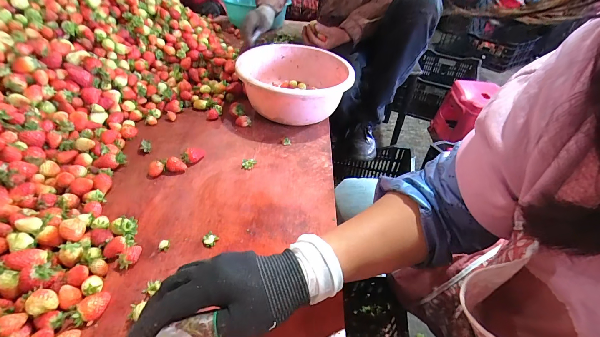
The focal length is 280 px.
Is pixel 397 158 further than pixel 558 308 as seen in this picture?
Yes

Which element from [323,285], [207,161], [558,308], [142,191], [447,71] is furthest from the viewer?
[447,71]

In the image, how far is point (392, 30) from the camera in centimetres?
88.2

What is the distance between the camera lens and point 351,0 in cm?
90.0

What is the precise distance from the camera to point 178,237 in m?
0.400

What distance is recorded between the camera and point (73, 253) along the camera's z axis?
342 millimetres

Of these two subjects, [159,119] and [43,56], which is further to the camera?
[159,119]

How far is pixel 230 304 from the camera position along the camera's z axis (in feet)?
0.757

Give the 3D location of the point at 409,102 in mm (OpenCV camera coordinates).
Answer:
(570, -341, 1476)

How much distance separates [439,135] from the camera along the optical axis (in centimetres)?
137.8

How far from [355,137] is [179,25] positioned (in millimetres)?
589

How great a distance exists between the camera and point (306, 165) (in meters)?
0.549

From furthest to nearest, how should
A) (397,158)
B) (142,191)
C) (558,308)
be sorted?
1. (397,158)
2. (142,191)
3. (558,308)

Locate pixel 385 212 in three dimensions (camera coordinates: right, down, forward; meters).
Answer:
(0.096, 0.050, 0.320)

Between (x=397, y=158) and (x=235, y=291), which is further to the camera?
(x=397, y=158)

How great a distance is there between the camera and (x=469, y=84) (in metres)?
1.309

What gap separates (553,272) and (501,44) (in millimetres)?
2556

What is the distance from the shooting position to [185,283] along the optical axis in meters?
0.240

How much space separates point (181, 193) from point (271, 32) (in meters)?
0.867

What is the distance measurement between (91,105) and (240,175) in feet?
1.059

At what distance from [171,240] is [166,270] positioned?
0.153 feet

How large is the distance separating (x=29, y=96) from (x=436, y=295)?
28.66 inches

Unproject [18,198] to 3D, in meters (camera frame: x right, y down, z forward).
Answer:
(-0.376, 0.041, 0.381)
